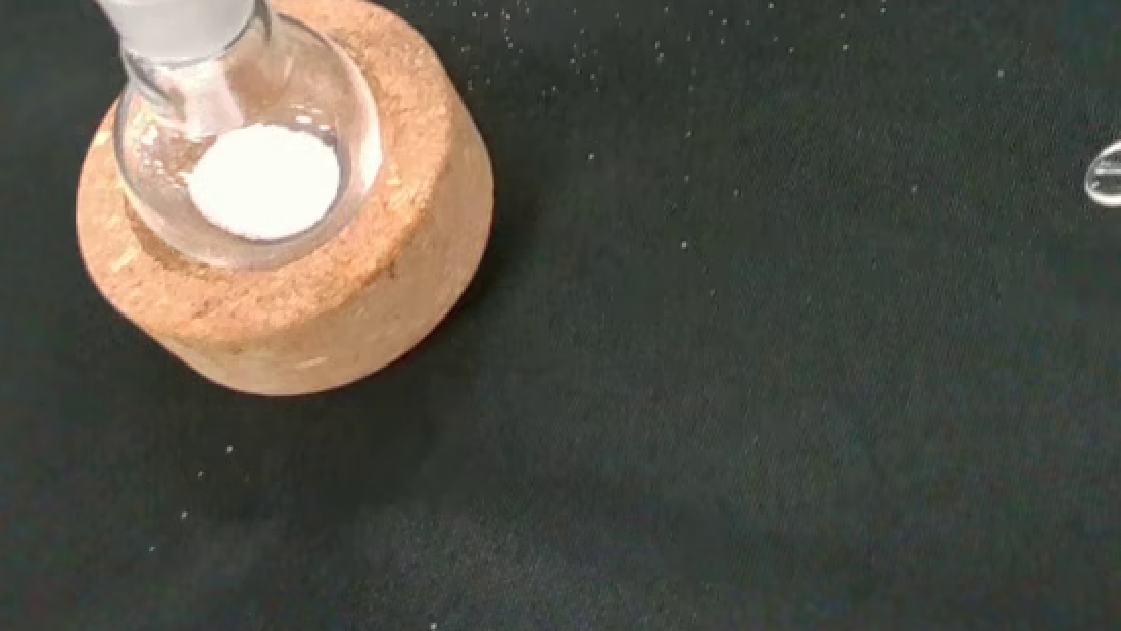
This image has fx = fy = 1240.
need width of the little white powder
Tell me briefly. 23 millimeters
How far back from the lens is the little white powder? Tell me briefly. It's about 225 millimeters away.
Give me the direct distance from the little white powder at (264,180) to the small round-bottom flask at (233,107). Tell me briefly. Straight line: 17 millimeters.
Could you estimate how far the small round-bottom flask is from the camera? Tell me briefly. Its depth is about 215 millimeters.
